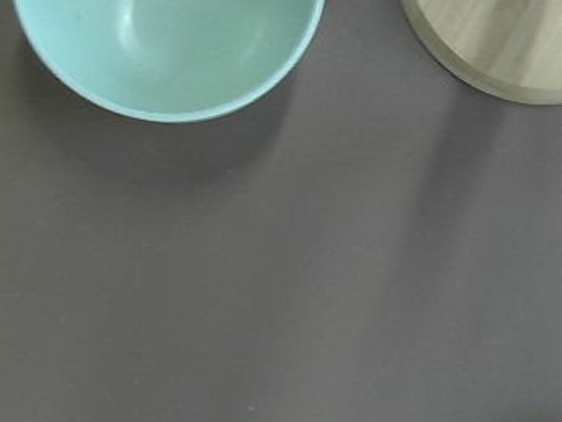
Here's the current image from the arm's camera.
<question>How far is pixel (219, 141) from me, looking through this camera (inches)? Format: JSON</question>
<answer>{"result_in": 15.1}</answer>
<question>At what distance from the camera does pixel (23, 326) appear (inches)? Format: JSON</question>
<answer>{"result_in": 14.7}</answer>
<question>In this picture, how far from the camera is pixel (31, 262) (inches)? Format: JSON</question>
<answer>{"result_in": 14.8}</answer>
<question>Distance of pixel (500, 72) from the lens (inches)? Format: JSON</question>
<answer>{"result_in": 14.7}</answer>
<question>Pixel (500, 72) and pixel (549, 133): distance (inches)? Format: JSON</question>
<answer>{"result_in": 1.6}</answer>
